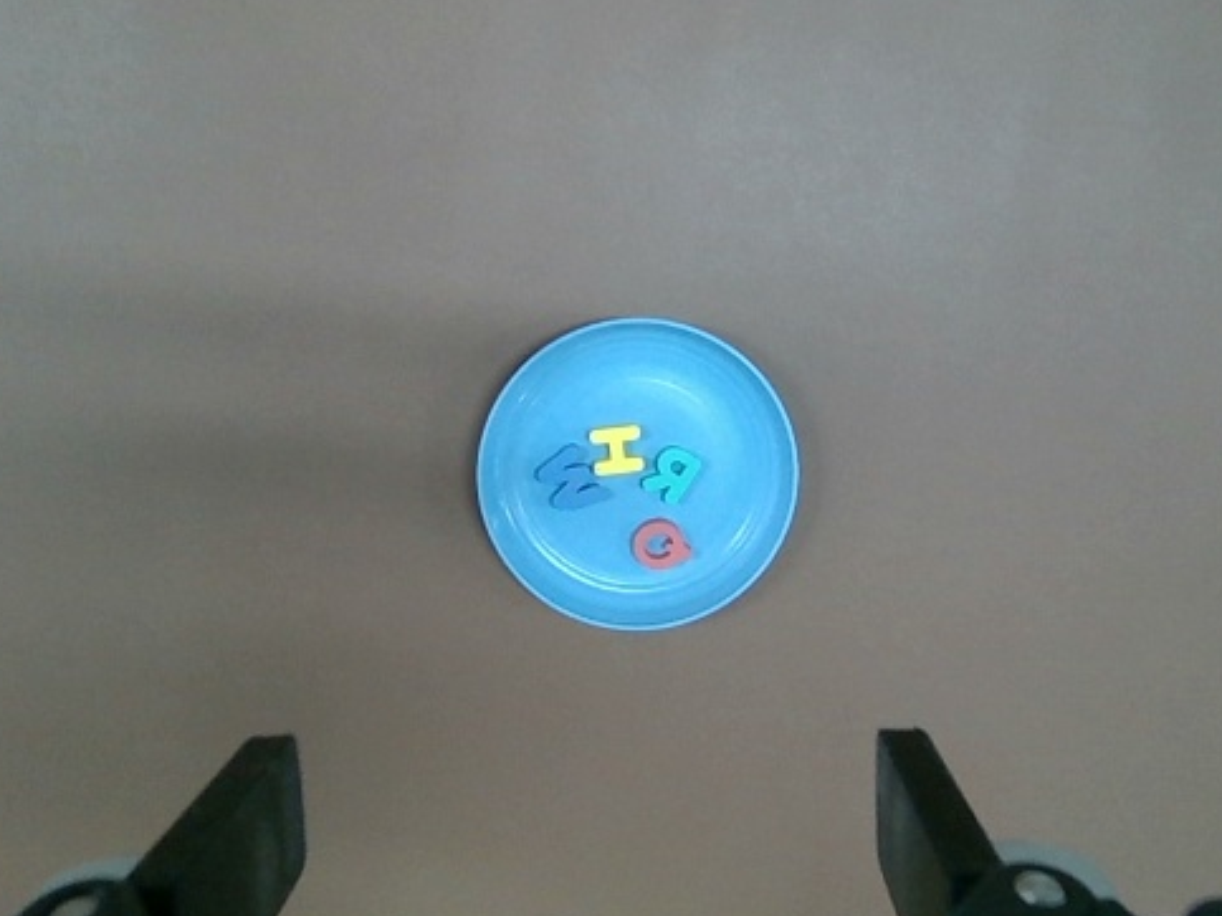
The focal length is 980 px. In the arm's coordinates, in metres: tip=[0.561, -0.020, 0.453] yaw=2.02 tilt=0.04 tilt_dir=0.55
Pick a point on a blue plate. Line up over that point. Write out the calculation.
Blue plate: at (636, 461)
Where the gripper would land: (628, 376)
Offset right in the image ~ 0.004 m
Offset up in the image ~ -0.053 m
Image right, in the arm's axes = (cos(yaw), sin(yaw)) = (cos(2.02), sin(2.02)) = (-0.434, 0.901)
Image up, in the arm's axes = (-sin(yaw), cos(yaw)) = (-0.901, -0.434)
Move = offset right * image right + offset up * image up = 0.004 * (-0.434, 0.901) + (-0.053) * (-0.901, -0.434) = (0.046, 0.027) m
New position = tip + move = (0.561, -0.020) + (0.046, 0.027) = (0.607, 0.007) m
Distance to move = sqrt(0.046**2 + 0.027**2) = 0.053 m
Lined up to begin with (within 0.02 m)? 0.053 >= 0.02, so no
